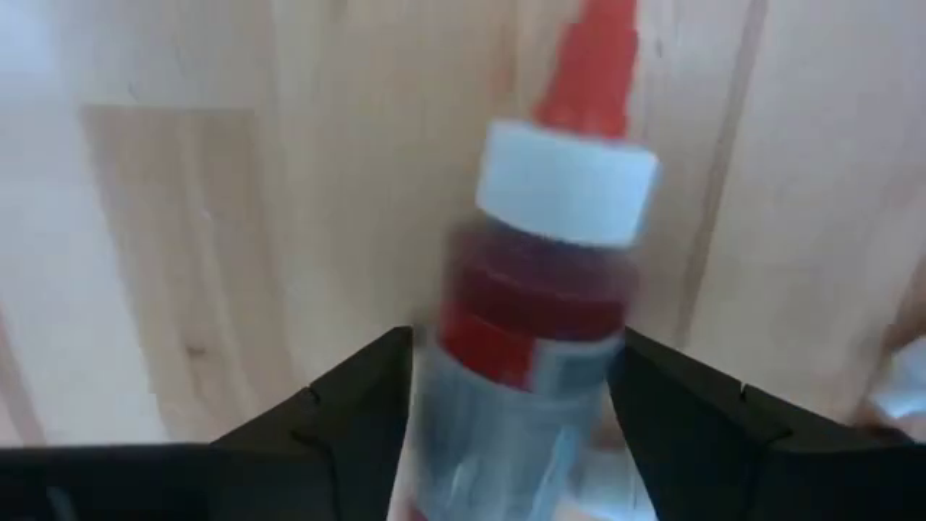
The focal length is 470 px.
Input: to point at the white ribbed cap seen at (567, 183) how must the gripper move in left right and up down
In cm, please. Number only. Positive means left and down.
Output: [-0.8, -4.0]
